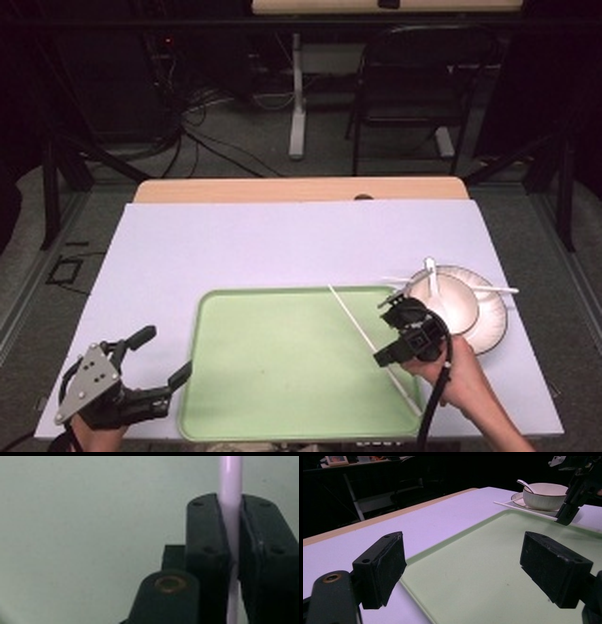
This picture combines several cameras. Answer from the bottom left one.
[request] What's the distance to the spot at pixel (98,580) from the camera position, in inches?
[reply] 6.3 inches from the camera.
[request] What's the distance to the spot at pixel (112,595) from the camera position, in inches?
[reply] 6.2 inches from the camera.
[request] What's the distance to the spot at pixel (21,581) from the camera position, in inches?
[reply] 6.9 inches from the camera.
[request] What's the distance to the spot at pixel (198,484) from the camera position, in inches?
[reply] 5.6 inches from the camera.
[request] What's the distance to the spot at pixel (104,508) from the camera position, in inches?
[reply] 6.3 inches from the camera.
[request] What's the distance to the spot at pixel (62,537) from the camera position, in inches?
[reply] 6.6 inches from the camera.
